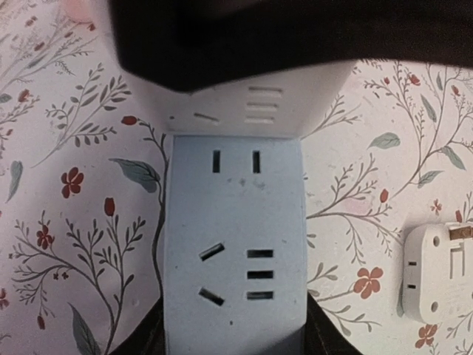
As seen in the photo, from the white adapter at (437, 288) the gripper is off to the left.
Horizontally in the image, the pale grey power strip at (235, 277) is, relative to the white adapter at (437, 288), to the left.
